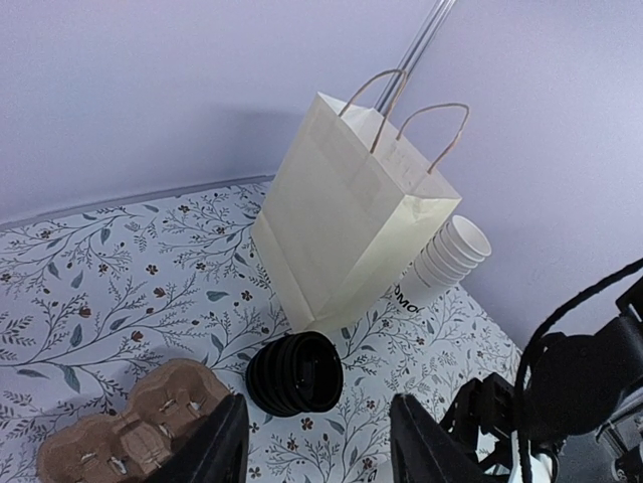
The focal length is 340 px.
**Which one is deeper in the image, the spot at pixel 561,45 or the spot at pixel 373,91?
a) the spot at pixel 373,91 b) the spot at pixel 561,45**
a

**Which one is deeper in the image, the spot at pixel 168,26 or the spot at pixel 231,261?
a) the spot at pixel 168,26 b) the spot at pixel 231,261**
b

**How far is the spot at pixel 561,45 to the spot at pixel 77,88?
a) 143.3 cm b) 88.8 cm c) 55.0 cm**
b

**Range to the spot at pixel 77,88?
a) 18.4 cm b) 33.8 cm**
b

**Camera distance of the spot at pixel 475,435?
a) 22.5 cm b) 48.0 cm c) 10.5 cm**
a

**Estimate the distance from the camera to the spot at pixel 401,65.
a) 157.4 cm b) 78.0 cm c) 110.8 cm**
b

